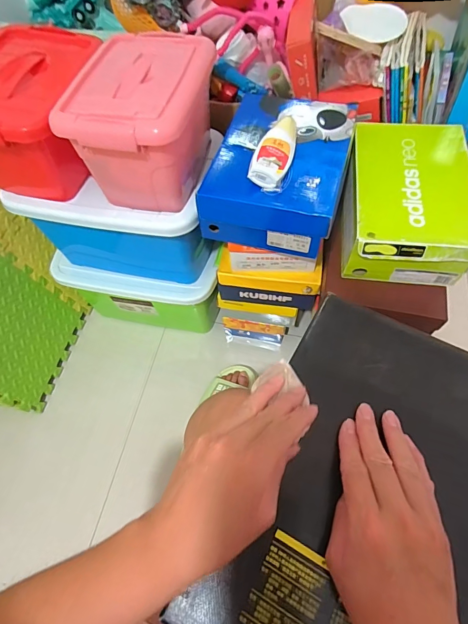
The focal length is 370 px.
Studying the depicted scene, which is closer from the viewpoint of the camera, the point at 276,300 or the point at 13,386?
the point at 276,300

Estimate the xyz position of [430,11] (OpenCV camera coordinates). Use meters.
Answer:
(0.416, -0.638, 0.777)

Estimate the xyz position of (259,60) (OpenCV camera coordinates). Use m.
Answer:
(0.056, -0.553, 0.805)

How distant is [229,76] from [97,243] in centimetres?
49.4

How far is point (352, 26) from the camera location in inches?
28.40

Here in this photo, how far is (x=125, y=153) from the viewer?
1.685 feet

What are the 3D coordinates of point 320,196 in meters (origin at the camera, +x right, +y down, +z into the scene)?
(0.129, -0.172, 0.546)

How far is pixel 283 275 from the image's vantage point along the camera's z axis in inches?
28.29

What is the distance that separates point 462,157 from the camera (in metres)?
0.639

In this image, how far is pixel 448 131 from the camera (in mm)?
667

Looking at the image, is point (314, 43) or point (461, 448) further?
point (314, 43)

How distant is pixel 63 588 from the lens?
0.240m

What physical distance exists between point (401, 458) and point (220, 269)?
0.516 metres

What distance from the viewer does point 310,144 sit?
61.1 cm

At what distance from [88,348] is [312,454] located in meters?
0.924

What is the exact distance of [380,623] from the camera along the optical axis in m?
0.211

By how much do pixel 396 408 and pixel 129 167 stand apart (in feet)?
1.562

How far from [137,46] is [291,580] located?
0.727 meters

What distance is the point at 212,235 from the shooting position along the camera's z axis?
0.633m

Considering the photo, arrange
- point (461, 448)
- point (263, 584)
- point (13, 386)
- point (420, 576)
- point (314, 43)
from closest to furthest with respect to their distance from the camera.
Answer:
1. point (420, 576)
2. point (263, 584)
3. point (461, 448)
4. point (314, 43)
5. point (13, 386)

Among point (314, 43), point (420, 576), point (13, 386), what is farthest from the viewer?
point (13, 386)

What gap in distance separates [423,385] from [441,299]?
15.32 inches

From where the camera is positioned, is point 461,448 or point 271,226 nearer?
point 461,448
